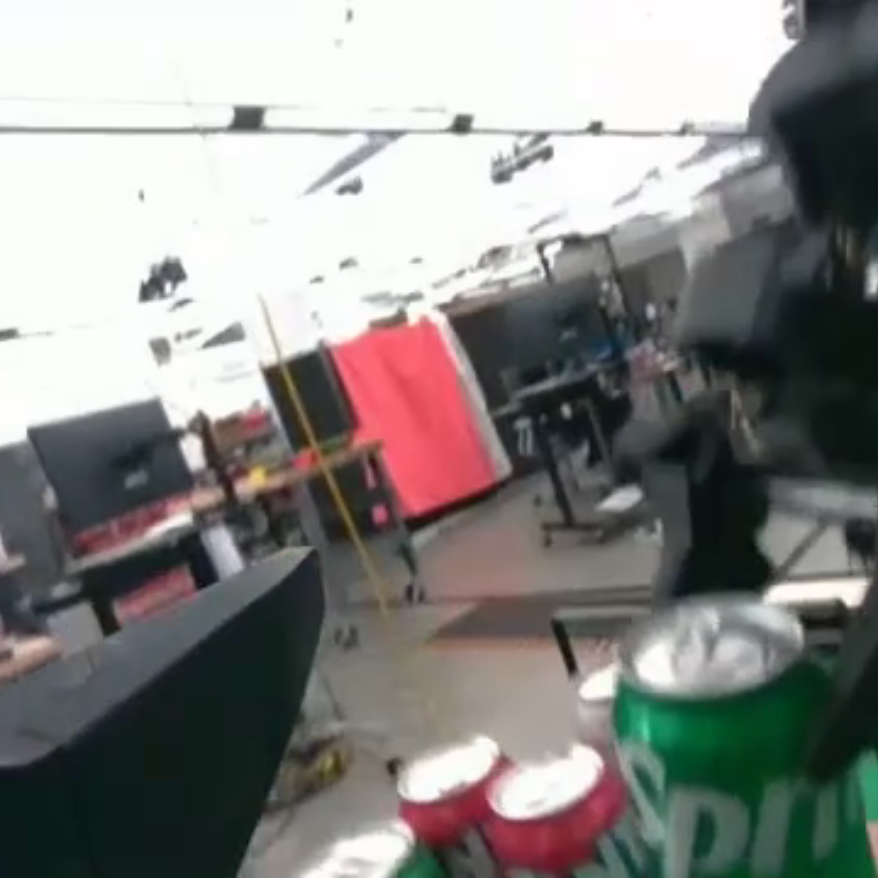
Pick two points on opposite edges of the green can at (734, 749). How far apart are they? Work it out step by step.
Physical span ≈ 5.3 cm
Endpoints: (624, 779), (808, 730)
Span in pixels = sqrt((808 - 624)^2 + (779 - 730)^2) = 190 px
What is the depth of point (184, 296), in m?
4.745
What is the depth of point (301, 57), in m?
3.713
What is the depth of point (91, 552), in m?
3.113
